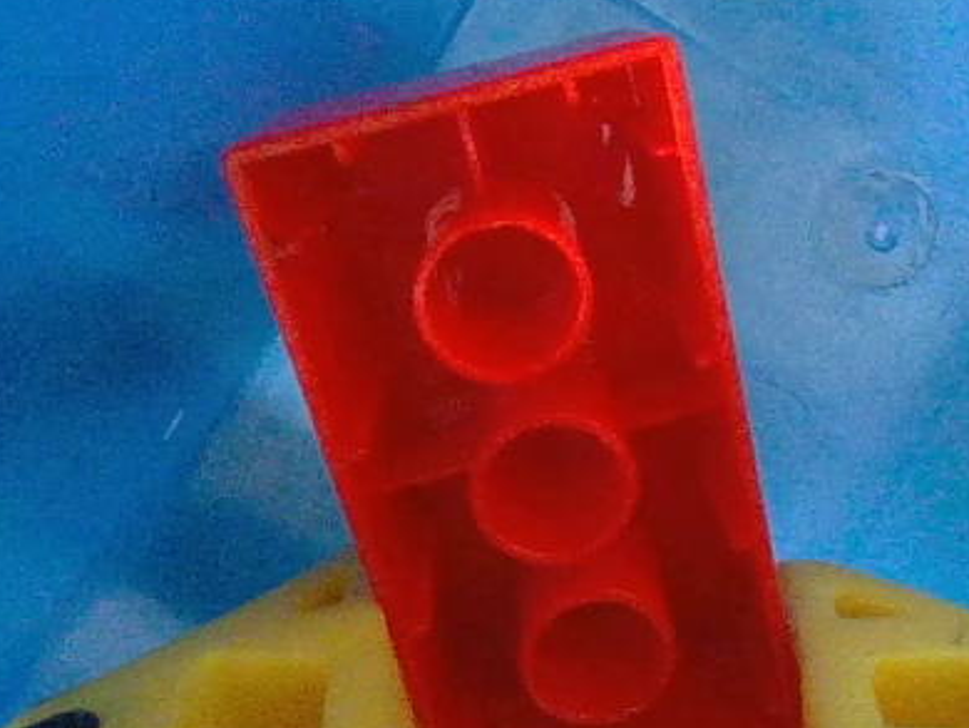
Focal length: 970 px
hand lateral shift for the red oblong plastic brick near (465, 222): Left: 11 millimetres.
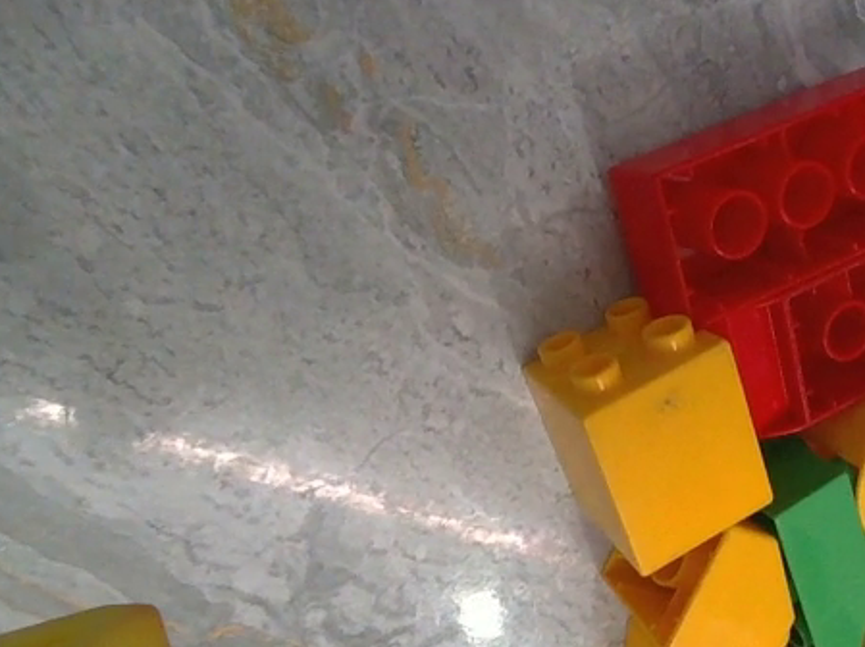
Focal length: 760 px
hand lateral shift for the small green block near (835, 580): Right: 72 millimetres.
